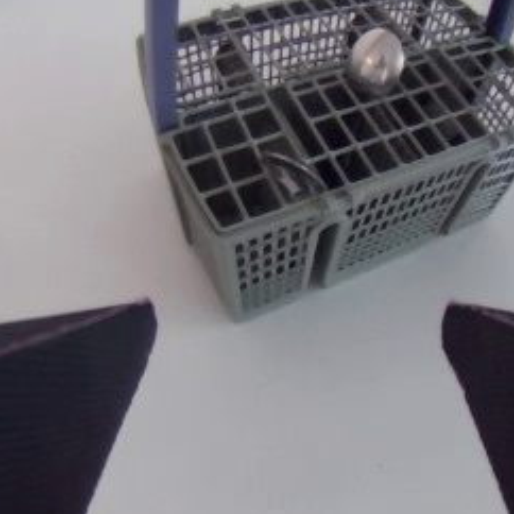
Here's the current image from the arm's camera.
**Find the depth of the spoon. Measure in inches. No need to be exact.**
9 inches

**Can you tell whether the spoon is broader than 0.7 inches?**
yes

